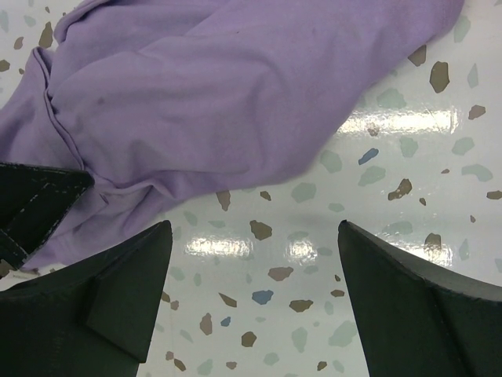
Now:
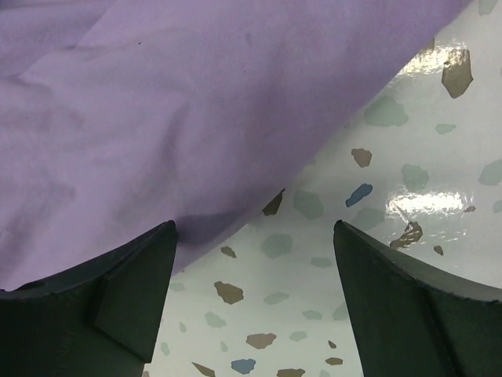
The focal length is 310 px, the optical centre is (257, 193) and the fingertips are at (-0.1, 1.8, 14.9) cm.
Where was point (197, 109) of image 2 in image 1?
[275, 74]
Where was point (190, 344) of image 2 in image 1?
[220, 275]
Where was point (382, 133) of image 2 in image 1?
[388, 112]
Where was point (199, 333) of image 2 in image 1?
[229, 265]
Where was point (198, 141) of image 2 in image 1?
[273, 95]
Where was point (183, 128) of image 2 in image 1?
[265, 86]
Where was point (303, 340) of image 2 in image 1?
[315, 273]
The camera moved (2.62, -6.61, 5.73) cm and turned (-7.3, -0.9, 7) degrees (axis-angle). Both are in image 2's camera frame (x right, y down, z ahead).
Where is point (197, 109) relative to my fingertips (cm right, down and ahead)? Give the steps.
Same point in image 1: (275, 74)
Lens distortion: small
Without the rotation = (275, 74) rotated by (7.3, 0.9, -7) degrees = (263, 24)
Disparity in y = 24 - 109 = -85 px
Pixels from centre = 24 - 193 = -169 px
Depth = (focal length × move down - pixels from centre × move ahead) / disparity = (310 × (-6.61) - (-169) × 5.73) / (-85) = (-2049.1 - (-968.37)) / (-85) = -1080.73 / (-85) = 12.7 cm
Right of the camera = (x - centre x) × depth / focal length = (197 - 257) × 12.7 / 310 = -2.5 cm
Down from the camera = (y - centre y) × depth / focal length = (109 - 193) × 12.7 / 310 = -3.4 cm
From the fingertips = (right, down, depth) - fingertips = (-2.5, -3.4, 12.7) - (-0.1, 1.8, 14.9) = (-2.4, -5.2, -2.2) cm
Would the fingertips close on that exact spot? no
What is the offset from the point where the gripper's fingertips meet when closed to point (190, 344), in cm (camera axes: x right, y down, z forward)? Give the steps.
Same point in image 1: (220, 275)
Lens distortion: small
Without the rotation = (220, 275) rotated by (7.3, 0.9, -7) degrees = (233, 237)
Disparity in y = 237 - 344 = -107 px
Pixels from centre = 237 - 193 = 44 px
Depth = (focal length × move down - pixels from centre × move ahead) / disparity = (310 × (-6.61) - 44 × 5.73) / (-107) = (-2049.1 - 252.12) / (-107) = -2301.22 / (-107) = 21.5 cm
Right of the camera = (x - centre x) × depth / focal length = (190 - 257) × 21.5 / 310 = -4.6 cm
Down from the camera = (y - centre y) × depth / focal length = (344 - 193) × 21.5 / 310 = 10.5 cm
From the fingertips = (right, down, depth) - fingertips = (-4.6, 10.5, 21.5) - (-0.1, 1.8, 14.9) = (-4.5, 8.7, 6.6) cm
Would the fingertips close on that exact spot? no
